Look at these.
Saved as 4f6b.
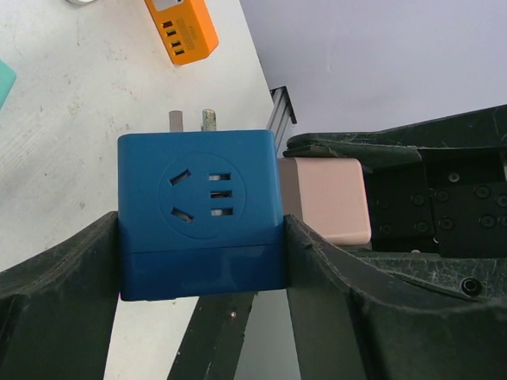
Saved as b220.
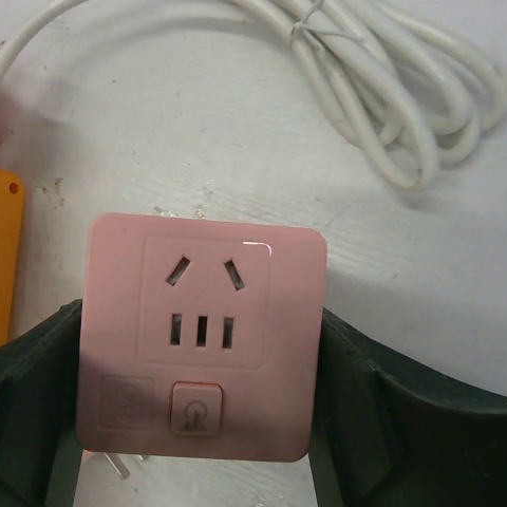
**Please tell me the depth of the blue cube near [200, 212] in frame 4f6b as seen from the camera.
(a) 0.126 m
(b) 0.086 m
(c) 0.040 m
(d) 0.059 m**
(a) 0.126 m

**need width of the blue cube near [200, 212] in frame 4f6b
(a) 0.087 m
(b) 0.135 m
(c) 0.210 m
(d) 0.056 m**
(d) 0.056 m

